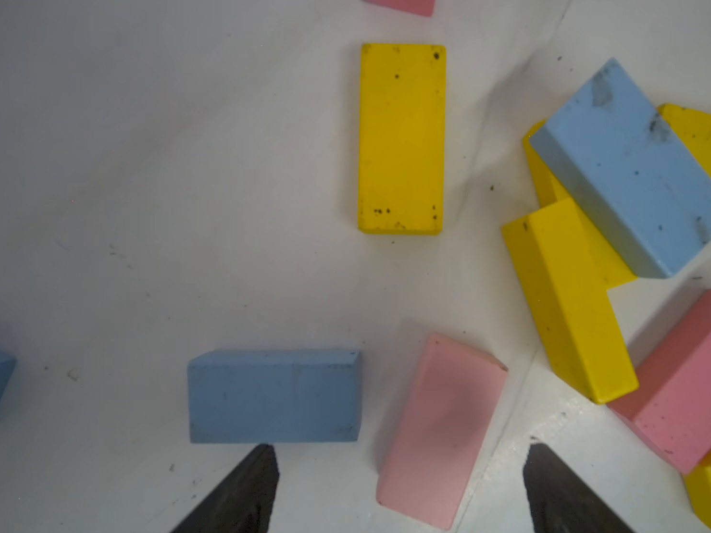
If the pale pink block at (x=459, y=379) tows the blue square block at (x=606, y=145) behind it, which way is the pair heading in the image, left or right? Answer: left
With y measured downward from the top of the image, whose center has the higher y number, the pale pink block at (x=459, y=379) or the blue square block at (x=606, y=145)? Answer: the pale pink block
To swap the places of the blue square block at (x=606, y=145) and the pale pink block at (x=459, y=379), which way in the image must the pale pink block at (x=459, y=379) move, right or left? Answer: right
